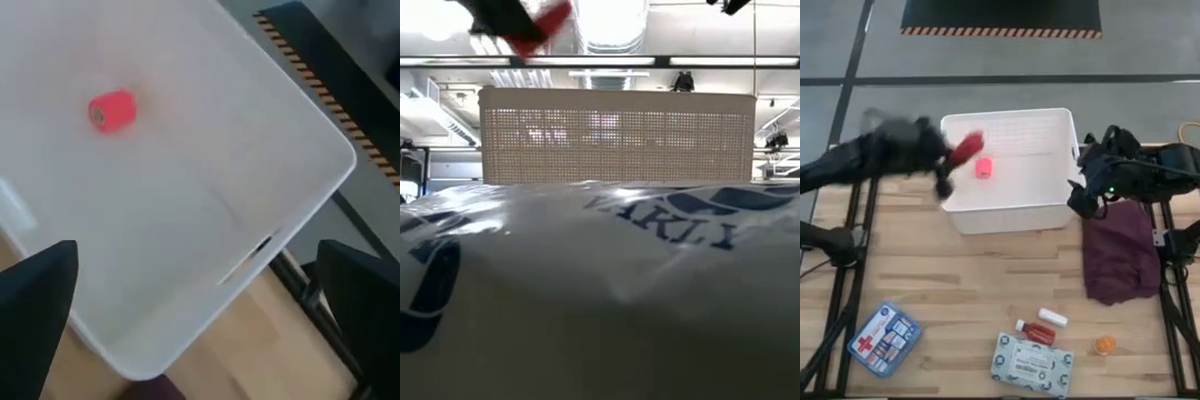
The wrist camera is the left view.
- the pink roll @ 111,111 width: 7 centimeters.
